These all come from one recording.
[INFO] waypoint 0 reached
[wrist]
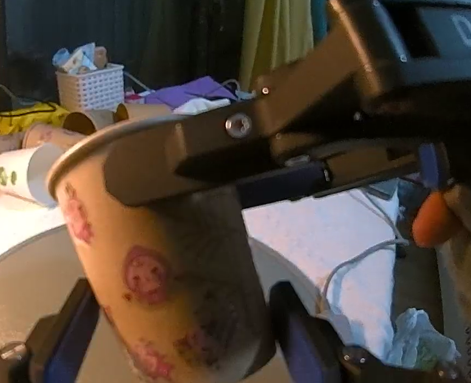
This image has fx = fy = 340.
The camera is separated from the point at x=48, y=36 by 619mm.
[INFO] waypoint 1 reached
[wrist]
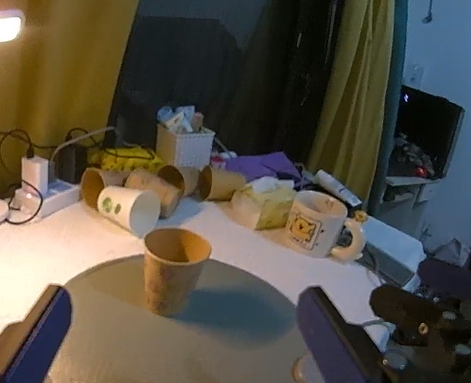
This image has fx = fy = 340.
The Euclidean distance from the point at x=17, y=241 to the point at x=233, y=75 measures 950mm.
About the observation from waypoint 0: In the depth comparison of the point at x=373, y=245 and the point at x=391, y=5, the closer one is the point at x=391, y=5.
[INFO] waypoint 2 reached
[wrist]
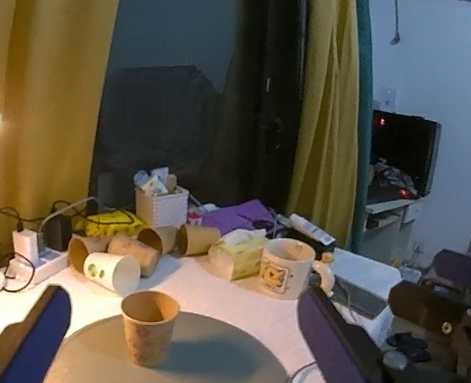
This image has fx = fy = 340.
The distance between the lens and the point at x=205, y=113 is 1206mm.
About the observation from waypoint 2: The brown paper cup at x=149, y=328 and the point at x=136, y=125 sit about 697mm from each other.
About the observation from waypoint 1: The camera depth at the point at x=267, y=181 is 644mm.
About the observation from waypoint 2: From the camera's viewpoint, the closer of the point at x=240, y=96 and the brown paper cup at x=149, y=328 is the brown paper cup at x=149, y=328.
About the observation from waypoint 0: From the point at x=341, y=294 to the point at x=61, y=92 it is 549mm.
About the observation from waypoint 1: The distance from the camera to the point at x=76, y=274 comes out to 381mm.
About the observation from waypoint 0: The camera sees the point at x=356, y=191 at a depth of 449mm.
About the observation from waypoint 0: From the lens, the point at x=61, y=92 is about 530mm away.
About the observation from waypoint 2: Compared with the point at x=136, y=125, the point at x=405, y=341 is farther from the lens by 570mm.
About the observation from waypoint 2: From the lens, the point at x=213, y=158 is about 1318mm away.
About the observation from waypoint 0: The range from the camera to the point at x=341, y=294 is 279mm.
